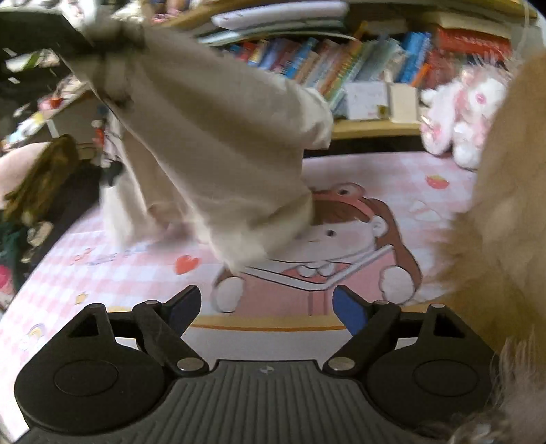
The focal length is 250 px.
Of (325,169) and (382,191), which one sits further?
(325,169)

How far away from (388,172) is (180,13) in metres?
0.47

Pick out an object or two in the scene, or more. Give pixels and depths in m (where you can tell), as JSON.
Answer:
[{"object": "pink checked cloth", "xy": [135, 260], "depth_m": 0.318}, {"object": "cream garment", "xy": [212, 143]}]

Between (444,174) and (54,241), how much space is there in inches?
31.24

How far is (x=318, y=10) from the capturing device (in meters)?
0.29

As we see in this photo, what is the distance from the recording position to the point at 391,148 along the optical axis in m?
0.43

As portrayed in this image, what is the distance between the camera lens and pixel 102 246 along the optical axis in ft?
1.23

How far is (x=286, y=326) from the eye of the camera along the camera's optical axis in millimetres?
203

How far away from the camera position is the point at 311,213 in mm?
308

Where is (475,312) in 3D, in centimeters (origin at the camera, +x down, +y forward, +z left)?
(7.2, 15.1, -16.6)

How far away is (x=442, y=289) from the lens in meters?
0.19

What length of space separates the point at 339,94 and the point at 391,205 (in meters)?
0.28

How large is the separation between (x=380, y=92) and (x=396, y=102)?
1.44 inches

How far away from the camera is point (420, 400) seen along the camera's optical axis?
0.125 feet

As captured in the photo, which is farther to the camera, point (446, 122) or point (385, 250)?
point (446, 122)

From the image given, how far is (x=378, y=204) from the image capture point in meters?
0.30

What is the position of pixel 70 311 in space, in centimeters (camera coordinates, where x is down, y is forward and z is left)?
(12.2, 25.5, 27.7)

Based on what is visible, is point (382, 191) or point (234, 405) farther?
point (382, 191)
